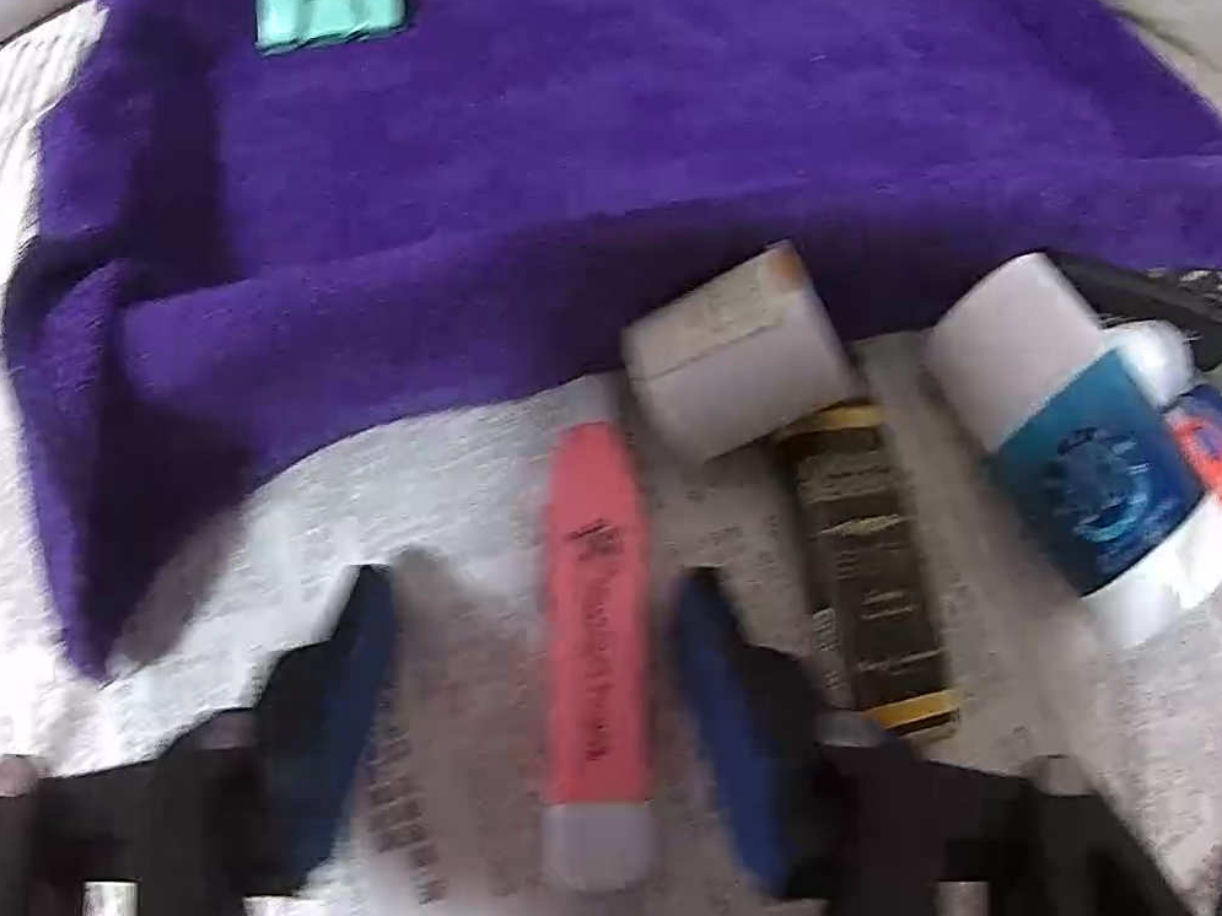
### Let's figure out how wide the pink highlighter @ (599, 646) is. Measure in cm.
Approx. 1.7 centimetres.

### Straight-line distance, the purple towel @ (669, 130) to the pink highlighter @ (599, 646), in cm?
Approx. 13.0 centimetres.

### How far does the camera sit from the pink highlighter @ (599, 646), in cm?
Approx. 11.5 centimetres.

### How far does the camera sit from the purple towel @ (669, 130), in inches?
Approx. 7.2 inches.

